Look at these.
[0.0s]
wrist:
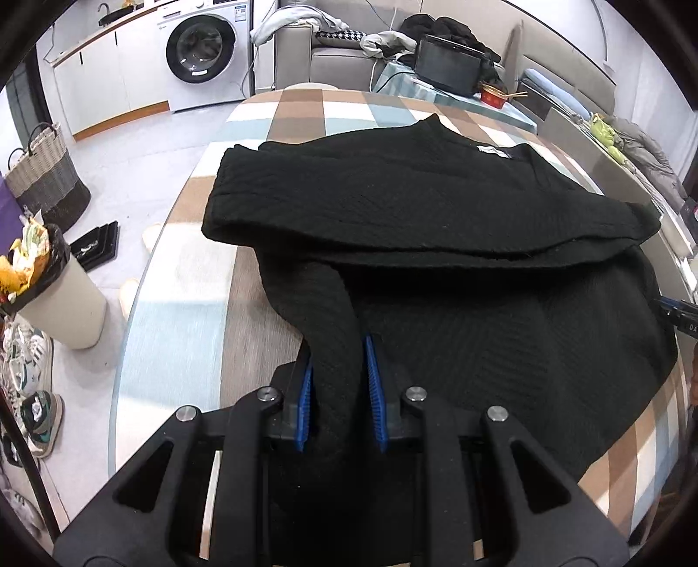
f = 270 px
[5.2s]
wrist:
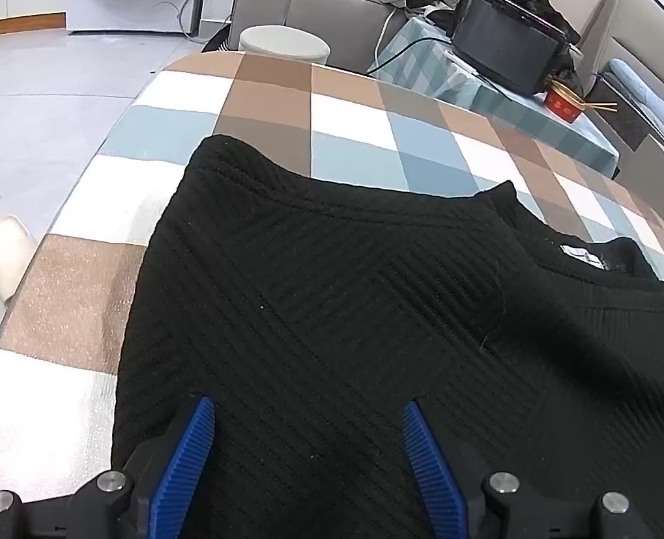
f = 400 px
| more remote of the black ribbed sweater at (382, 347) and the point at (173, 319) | black ribbed sweater at (382, 347) |
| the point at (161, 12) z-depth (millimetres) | 1344 |
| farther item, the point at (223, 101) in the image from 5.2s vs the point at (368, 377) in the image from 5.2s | point at (223, 101) in the image from 5.2s |
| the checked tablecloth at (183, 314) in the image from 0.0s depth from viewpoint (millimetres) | 140 |
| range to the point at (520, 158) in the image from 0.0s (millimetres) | 282 |
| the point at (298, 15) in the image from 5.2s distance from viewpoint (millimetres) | 1251 |
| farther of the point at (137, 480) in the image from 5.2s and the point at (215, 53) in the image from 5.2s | point at (215, 53) in the image from 5.2s |
